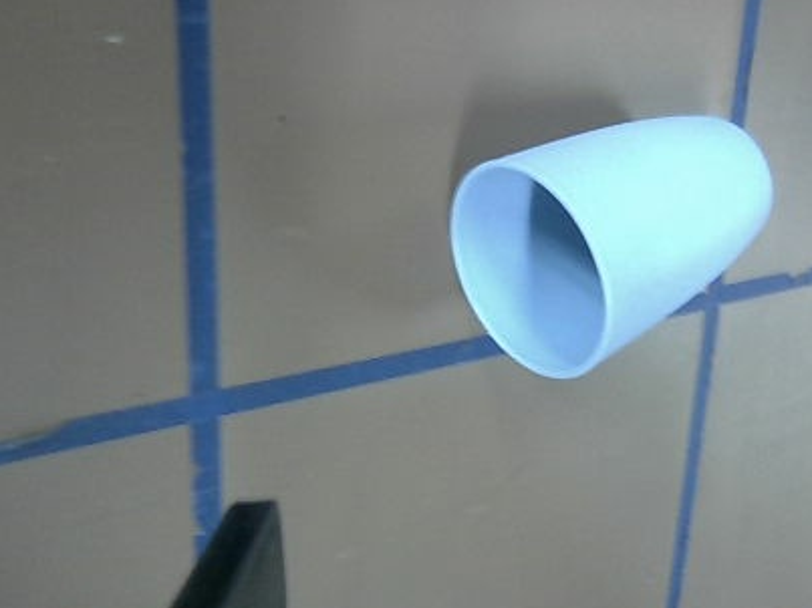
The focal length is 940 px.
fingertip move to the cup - Right by 1.5 cm, up by 2.6 cm and forward by 13.7 cm
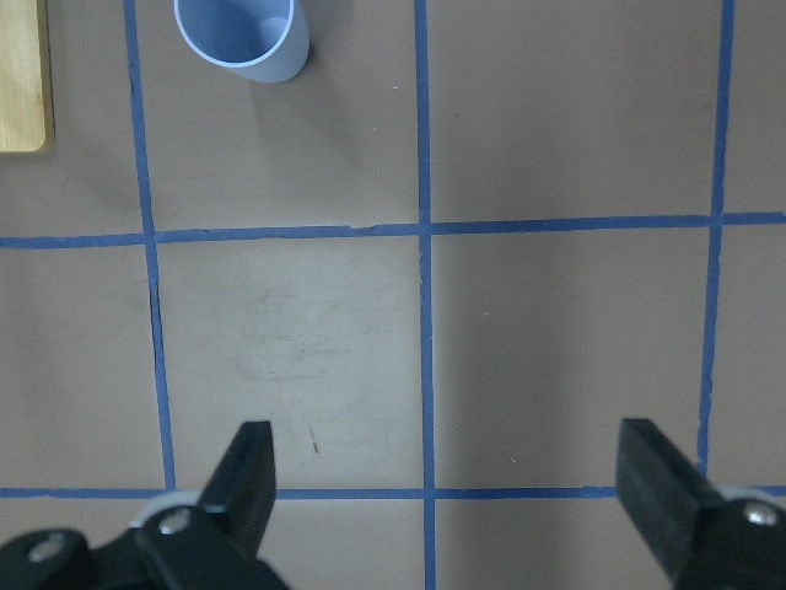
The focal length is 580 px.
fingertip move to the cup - Left by 14.1 cm, up by 17.7 cm and forward by 34.4 cm
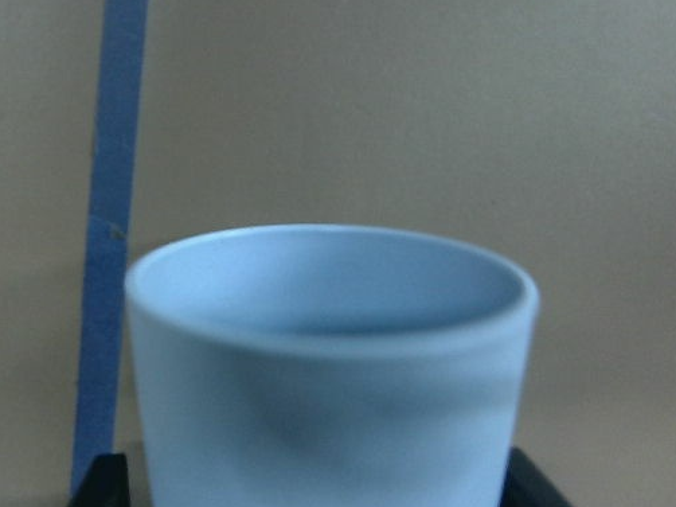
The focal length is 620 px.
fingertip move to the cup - Right by 0.4 cm, up by 3.5 cm and back by 2.6 cm
